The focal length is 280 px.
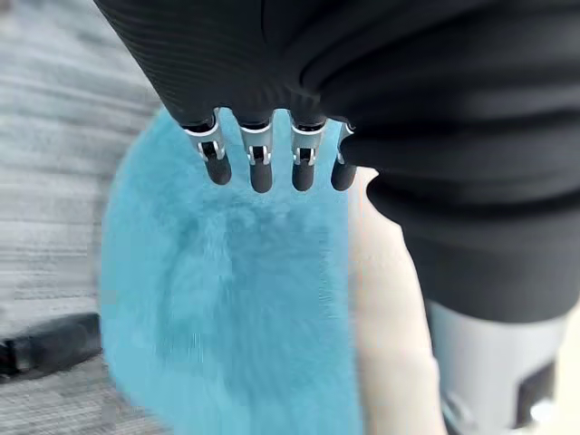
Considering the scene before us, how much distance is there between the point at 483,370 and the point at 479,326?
0.010 m

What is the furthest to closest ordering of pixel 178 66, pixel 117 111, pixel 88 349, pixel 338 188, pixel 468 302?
pixel 117 111
pixel 88 349
pixel 338 188
pixel 178 66
pixel 468 302

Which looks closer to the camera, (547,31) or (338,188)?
(547,31)

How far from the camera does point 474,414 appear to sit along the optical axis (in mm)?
64

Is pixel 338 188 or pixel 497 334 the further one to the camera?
pixel 338 188

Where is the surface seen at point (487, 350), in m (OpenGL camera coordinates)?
(0.040, -0.024, -0.059)

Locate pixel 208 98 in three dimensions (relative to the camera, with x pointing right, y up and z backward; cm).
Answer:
(-2.9, 4.6, -9.5)

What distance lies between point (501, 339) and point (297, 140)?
126 mm

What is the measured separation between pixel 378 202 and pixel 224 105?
0.217ft

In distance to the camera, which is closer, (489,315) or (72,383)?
(489,315)

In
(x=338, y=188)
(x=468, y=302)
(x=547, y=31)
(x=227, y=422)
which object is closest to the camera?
(x=547, y=31)

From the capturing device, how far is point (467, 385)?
64 millimetres

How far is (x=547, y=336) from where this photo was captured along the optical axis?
54 mm

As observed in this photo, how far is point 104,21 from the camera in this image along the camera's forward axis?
624 millimetres

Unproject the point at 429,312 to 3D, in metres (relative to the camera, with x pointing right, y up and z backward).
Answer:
(0.032, -0.019, -0.070)

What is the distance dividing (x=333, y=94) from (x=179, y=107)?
6.4 centimetres

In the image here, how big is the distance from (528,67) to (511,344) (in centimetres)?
5.0

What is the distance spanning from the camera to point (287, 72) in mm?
72

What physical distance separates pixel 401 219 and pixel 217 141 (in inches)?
4.08

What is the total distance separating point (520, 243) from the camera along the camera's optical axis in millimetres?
50

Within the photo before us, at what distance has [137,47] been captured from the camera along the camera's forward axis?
0.074 m

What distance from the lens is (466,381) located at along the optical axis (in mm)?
64

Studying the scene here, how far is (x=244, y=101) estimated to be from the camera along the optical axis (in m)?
0.096
